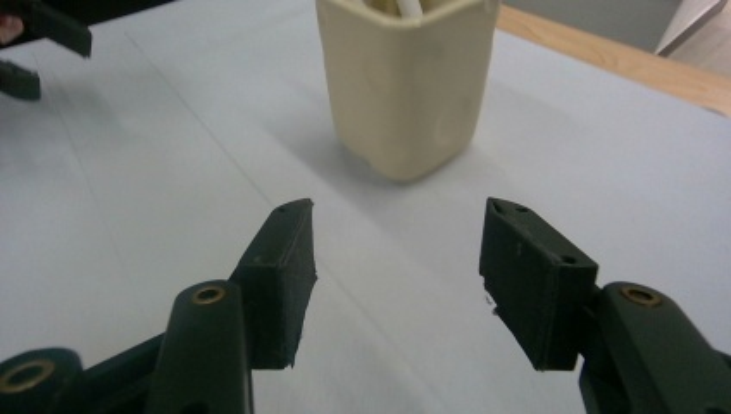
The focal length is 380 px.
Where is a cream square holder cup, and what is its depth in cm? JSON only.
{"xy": [407, 64], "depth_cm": 17.7}
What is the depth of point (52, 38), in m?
0.29
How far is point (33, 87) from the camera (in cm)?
25.1
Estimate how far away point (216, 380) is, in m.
0.05
